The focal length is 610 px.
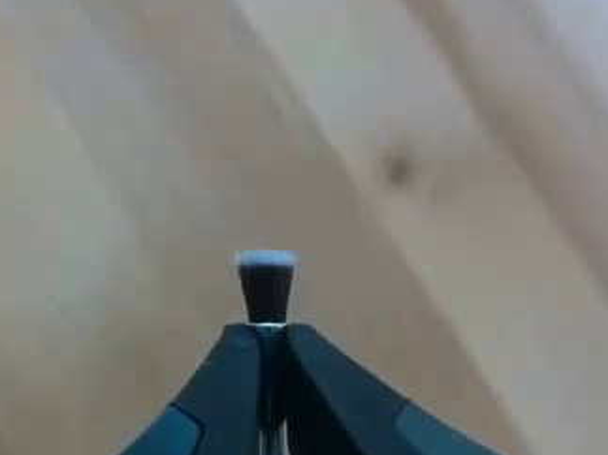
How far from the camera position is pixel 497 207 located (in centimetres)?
15.0

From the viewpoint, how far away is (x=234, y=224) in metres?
0.137

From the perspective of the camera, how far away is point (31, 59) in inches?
5.13

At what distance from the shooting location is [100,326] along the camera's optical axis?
12.9 centimetres

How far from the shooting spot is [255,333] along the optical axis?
0.101 metres

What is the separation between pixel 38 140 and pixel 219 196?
0.138 feet

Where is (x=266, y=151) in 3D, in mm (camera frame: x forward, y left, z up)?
(140, 9, 17)

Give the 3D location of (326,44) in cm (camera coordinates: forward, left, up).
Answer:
(14.5, -0.5, 4.2)

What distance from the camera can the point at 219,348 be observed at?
0.093 m

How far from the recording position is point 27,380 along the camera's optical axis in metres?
0.125

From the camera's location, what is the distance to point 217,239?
0.136 meters

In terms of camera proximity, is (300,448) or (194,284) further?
(194,284)

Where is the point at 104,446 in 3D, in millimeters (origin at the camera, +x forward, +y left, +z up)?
(128, 44, -48)

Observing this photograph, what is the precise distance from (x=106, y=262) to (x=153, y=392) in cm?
3.1

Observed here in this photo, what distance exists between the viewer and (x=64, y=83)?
0.132 metres

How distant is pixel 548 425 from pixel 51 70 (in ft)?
0.460

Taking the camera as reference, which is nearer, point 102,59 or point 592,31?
point 102,59

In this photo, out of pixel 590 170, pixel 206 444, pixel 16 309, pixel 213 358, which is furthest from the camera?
pixel 590 170

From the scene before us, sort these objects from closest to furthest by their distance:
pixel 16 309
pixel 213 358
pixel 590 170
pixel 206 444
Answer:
pixel 206 444, pixel 213 358, pixel 16 309, pixel 590 170

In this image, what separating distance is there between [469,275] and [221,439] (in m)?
0.096

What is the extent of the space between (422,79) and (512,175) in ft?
0.102

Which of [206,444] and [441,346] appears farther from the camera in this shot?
[441,346]

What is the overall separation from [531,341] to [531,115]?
2.09 inches
